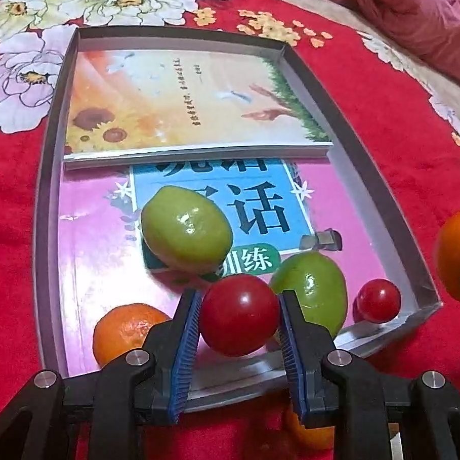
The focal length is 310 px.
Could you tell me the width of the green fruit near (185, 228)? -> 4.7 cm.
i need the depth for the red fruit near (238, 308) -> 10.4 cm.
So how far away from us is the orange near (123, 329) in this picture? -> 11.5 cm.
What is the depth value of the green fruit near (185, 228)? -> 14.7 cm.
